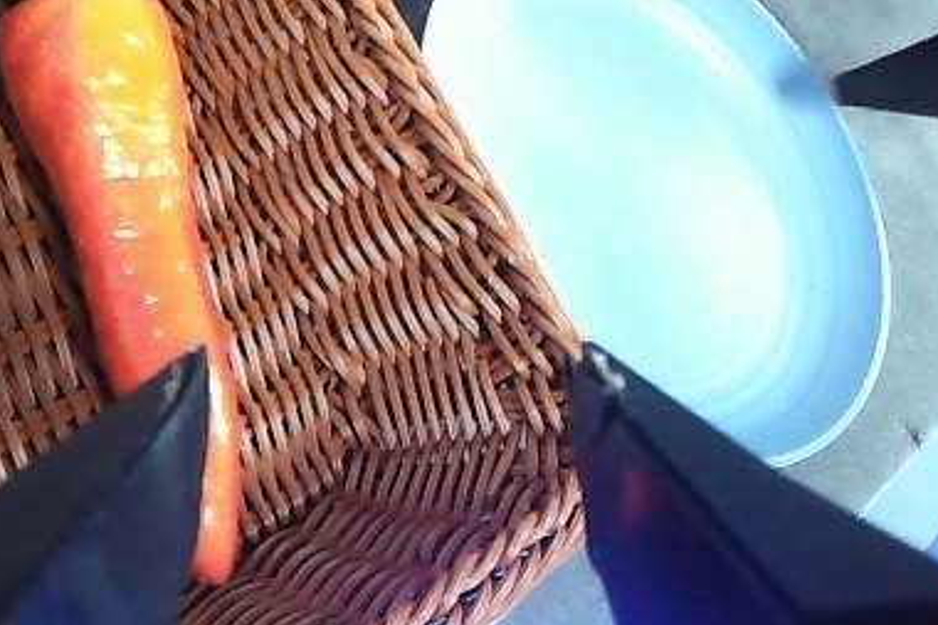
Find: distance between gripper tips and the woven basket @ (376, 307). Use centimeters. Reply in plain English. approx 16.0 cm
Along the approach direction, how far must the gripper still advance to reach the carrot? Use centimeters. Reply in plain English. 11.7 cm in the pointing direction.
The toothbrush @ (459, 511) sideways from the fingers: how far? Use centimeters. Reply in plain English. I can't see the toothbrush here.
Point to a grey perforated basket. I don't see a grey perforated basket.
